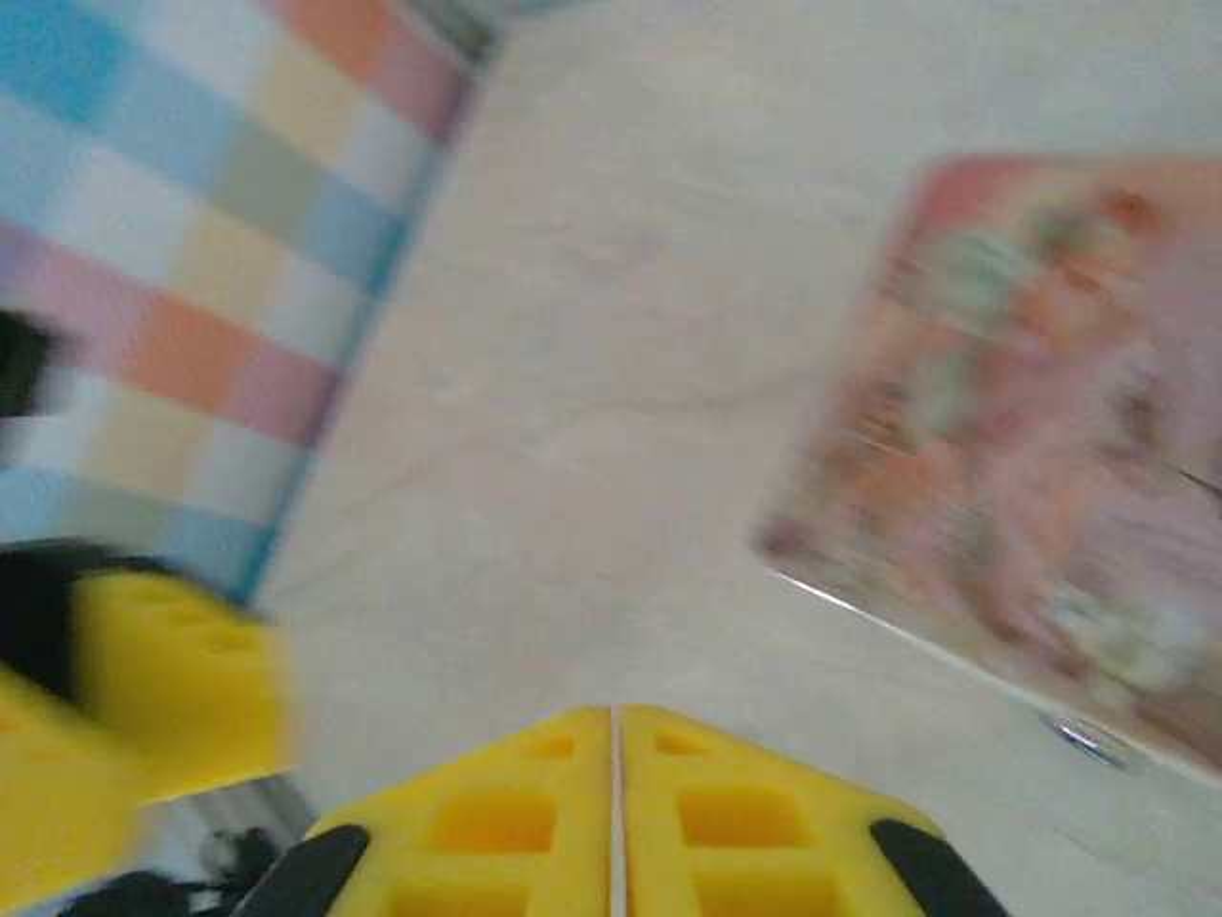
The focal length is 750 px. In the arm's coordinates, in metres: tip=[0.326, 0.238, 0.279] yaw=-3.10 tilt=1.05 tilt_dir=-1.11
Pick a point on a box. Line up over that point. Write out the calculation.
Box: pixel (1032, 478)
Going straight down, the gripper lands at: (1023, 795)
Gap right in the picture ≈ 0.039 m
Gap up in the picture ≈ 0.090 m
Picture right, in the arm's axes = (cos(yaw), sin(yaw)) = (cos(-3.10), sin(-3.10)) = (-0.999, -0.042)
Picture up, in the arm's axes = (-sin(yaw), cos(yaw)) = (0.042, -0.999)
Move = gap right · picture right + gap up · picture up = 0.039 · (-0.999, -0.042) + 0.090 · (0.042, -0.999) = (-0.035, -0.092) m
New position = tip + move = (0.326, 0.238) + (-0.035, -0.092) = (0.291, 0.146) m
Distance to move = √((-0.035)² + (-0.092)²) = 0.098 m
Lined up before moving (within 0.02 m)? 0.098 ≥ 0.02, so no
